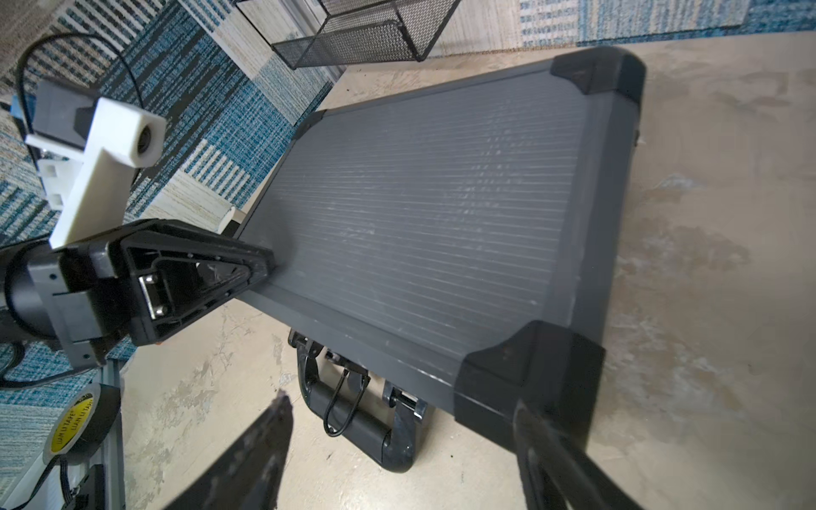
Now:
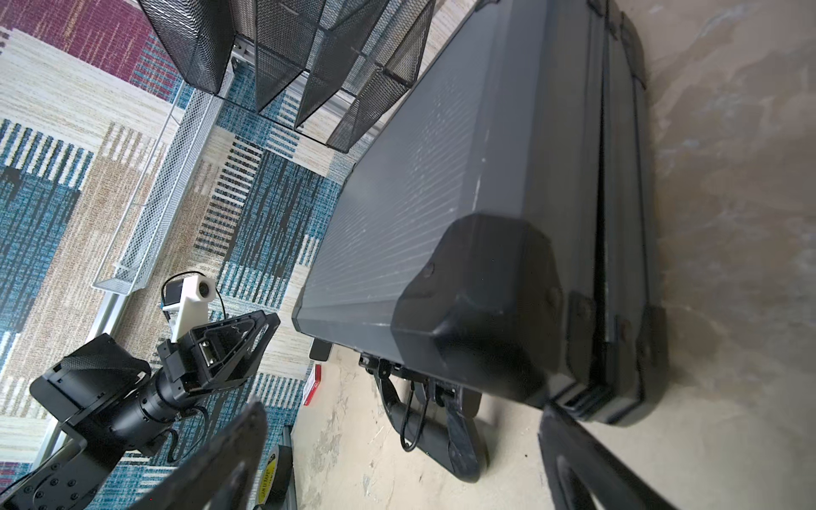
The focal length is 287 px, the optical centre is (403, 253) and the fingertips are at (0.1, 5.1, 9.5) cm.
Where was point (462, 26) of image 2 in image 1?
[527, 73]
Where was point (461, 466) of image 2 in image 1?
[393, 460]
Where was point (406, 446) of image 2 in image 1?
[329, 431]
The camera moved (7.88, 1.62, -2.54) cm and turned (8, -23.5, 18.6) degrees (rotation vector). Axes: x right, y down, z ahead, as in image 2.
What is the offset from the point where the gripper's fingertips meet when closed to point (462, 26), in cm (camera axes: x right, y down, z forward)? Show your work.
Same point in image 1: (527, 73)
Lens distortion: small
Corrected for the turn = (527, 73) rotated by (-8, 23.5, -18.6) degrees = (604, 34)
Parallax in x = 604 − 462 = 142 px
Pixels from centre = 604 − 403 = 201 px
Depth = (focal length × move right − pixels from centre × move ahead) ÷ parallax = (287 × 7.88 − 201 × (-2.54)) ÷ 142 = (2261.56 − (-510.54)) ÷ 142 = 2772.1 ÷ 142 = 19.5 cm
Right of the camera ≈ 4.0 cm
Down from the camera ≈ -14.3 cm
From the fingertips = (right, down, depth) − fingertips = (4.0, -14.3, 19.5) − (0.1, 5.1, 9.5) = (3.9, -19.4, 10.0) cm
If I closed now, would that point be between the fingertips? no
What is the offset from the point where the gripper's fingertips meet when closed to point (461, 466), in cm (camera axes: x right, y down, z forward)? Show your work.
Same point in image 1: (393, 460)
Lens distortion: small
Corrected for the turn = (393, 460) rotated by (-8, 23.5, -18.6) degrees = (619, 532)
Parallax in x = 619 − 461 = 158 px
Pixels from centre = 619 − 403 = 216 px
Depth = (focal length × move right − pixels from centre × move ahead) ÷ parallax = (287 × 7.88 − 216 × (-2.54)) ÷ 158 = (2261.56 − (-548.64)) ÷ 158 = 2810.2 ÷ 158 = 17.8 cm
Right of the camera ≈ 3.6 cm
Down from the camera ≈ 12.4 cm
From the fingertips = (right, down, depth) − fingertips = (3.6, 12.4, 17.8) − (0.1, 5.1, 9.5) = (3.5, 7.3, 8.3) cm
If I closed now, would that point be between the fingertips? no
